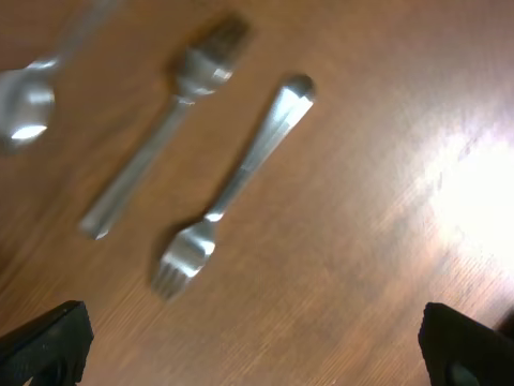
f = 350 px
Depth to the shiny metal utensil at x=191, y=248, please. Roughly is fine.
Answer: 25 cm
Tell me how to nudge the arm so it's aiming right at the spoon at x=16, y=98. Roughly is fine.
Answer: left by 16 cm / up by 3 cm
The shiny metal utensil at x=191, y=248 is to the right of the end effector, true?
Answer: no
